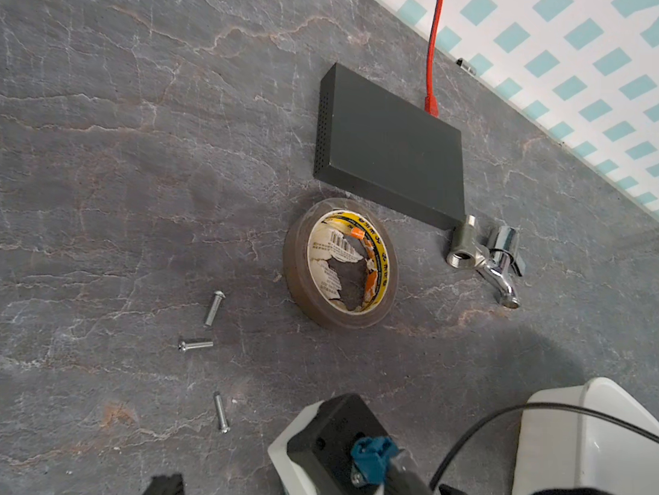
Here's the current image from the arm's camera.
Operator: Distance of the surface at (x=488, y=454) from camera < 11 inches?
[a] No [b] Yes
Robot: a
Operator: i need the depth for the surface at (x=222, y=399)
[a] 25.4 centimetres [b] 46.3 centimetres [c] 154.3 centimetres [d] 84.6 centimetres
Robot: a
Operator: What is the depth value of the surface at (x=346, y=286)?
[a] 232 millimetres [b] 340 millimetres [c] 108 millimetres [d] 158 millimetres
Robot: b
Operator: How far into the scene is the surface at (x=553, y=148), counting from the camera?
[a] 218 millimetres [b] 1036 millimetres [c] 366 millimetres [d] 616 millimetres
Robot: d
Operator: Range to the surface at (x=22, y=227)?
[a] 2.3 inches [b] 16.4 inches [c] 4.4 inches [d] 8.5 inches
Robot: d
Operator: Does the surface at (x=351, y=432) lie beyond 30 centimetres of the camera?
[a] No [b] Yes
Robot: a
